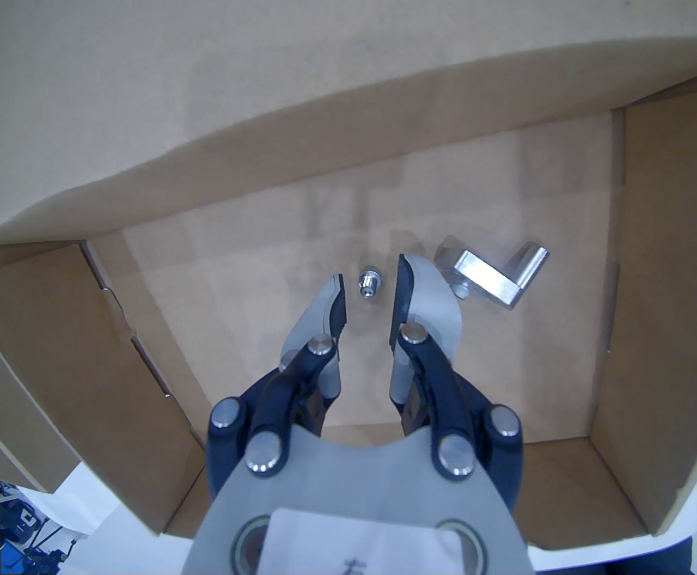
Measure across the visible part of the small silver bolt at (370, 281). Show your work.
Real span ≈ 1.7 cm
Endpoints: (370, 265), (370, 298)
Apparent span = 298 - 265 = 33 px
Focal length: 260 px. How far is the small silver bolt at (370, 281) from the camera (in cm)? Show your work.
Depth = focal length · real span / apparent span = 260 · 1.7 / 33 = 13.4 cm
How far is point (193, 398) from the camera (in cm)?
19.4
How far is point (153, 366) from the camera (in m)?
0.186
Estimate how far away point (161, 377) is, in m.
0.189
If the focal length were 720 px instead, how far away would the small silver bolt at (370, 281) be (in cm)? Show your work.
Depth = focal length · real span / apparent span = 720 · 1.7 / 33 = 37.1 cm
